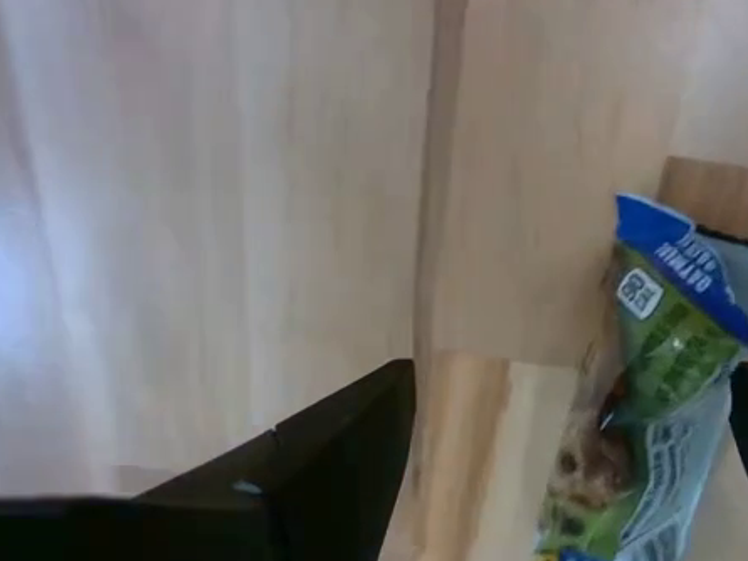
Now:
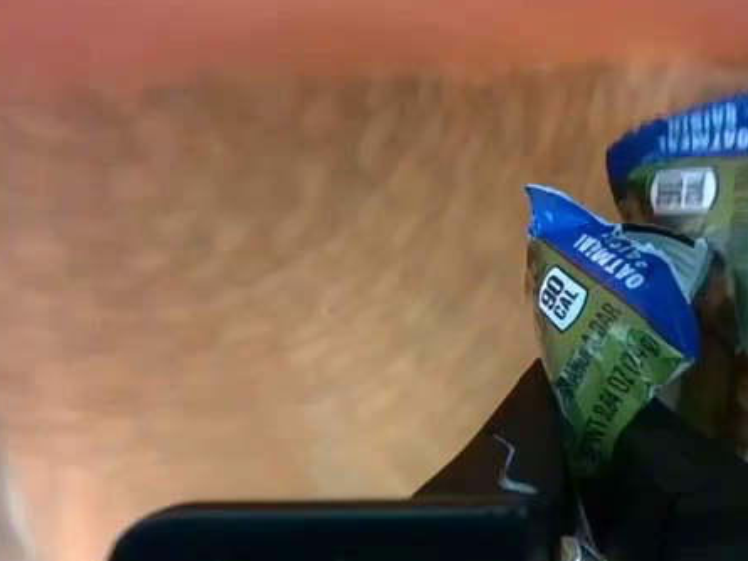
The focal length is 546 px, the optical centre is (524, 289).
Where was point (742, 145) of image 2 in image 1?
moved
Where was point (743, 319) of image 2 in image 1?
moved
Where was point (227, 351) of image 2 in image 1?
out of view
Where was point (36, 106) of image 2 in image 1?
out of view
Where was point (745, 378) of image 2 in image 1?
moved
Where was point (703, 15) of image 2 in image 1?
out of view
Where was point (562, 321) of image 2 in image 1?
moved
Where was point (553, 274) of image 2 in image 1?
moved
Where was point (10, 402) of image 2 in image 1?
out of view
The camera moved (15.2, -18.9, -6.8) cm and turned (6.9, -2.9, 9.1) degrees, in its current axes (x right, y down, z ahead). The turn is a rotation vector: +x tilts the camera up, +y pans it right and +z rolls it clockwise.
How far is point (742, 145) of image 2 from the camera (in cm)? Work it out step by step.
Match in image 1: it moved, so can't triangulate
Estimated depth ≈ 8.4 cm
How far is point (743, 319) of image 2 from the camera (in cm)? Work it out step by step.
Match in image 1: it moved, so can't triangulate
Estimated depth ≈ 8.6 cm
